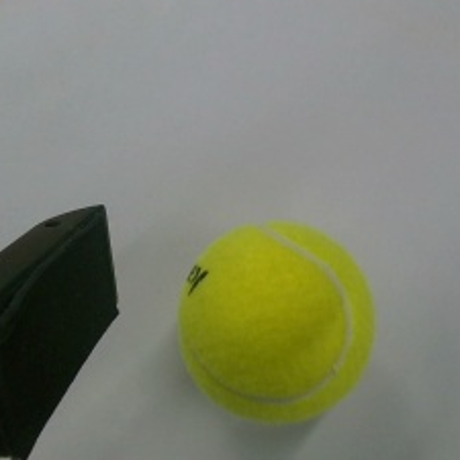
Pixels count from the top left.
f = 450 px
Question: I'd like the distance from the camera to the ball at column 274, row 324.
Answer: It's roughly 12.0 cm from the lens.

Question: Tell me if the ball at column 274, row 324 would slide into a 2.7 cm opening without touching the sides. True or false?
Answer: false

